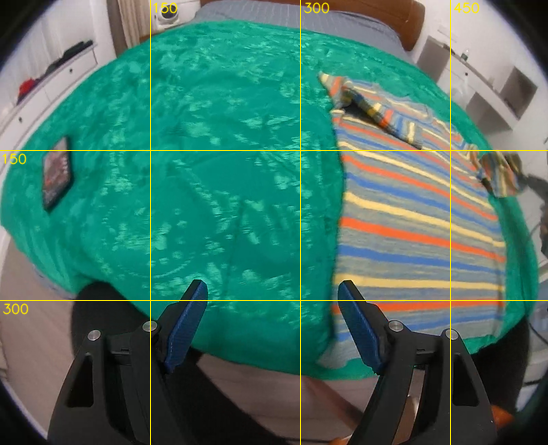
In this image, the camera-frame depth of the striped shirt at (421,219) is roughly 20.8 cm.
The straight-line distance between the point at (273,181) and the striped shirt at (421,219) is 18.3 cm.
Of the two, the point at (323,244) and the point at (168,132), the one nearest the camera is the point at (323,244).
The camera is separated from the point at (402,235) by 19.5 cm.
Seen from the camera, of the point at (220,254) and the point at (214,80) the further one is the point at (214,80).
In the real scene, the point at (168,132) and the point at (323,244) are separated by 23.1 cm, point to point.
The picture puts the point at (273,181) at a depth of 21.0 cm.
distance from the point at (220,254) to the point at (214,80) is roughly 31.5 cm
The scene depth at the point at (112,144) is 21.8 cm.
